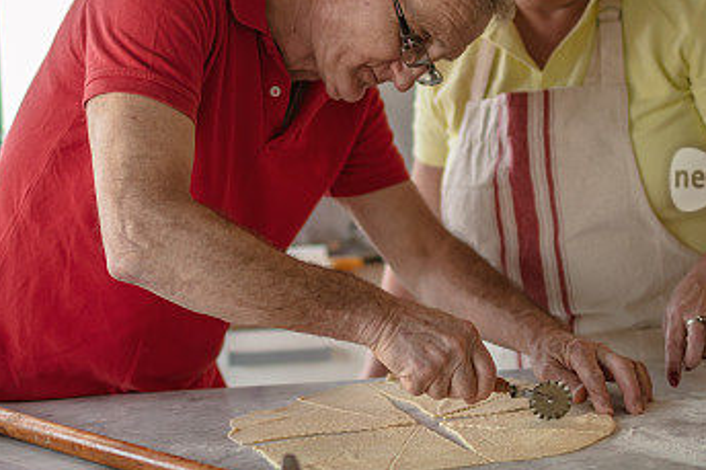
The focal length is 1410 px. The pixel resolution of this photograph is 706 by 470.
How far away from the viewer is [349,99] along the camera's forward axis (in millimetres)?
1725

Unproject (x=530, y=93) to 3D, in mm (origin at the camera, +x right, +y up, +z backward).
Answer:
(271, 217, -2158)

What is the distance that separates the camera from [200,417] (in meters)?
1.64

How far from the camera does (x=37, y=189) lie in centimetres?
166

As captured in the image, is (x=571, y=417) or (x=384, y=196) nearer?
(x=571, y=417)

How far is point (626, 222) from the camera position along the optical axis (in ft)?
6.92

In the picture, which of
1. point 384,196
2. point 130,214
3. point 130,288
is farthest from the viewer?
point 384,196

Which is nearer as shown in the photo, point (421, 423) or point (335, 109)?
point (421, 423)

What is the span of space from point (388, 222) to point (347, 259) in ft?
3.71

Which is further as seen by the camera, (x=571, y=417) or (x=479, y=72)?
(x=479, y=72)

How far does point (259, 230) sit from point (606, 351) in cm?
46

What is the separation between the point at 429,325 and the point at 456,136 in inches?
31.9

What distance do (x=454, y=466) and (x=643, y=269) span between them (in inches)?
31.4

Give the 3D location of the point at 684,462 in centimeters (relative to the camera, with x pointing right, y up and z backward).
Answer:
(33, -23, -142)

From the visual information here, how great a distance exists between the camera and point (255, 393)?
1758 mm

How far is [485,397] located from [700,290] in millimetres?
525

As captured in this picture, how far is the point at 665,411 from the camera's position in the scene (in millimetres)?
1621

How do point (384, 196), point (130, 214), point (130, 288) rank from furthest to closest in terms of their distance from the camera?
point (384, 196) → point (130, 288) → point (130, 214)

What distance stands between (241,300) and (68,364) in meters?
0.38

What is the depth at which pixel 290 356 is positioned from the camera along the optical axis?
9.95ft

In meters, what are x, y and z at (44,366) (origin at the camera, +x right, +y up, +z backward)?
(-0.38, -0.16, -1.72)

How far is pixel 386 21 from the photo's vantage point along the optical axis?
161cm

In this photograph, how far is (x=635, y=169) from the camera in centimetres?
211
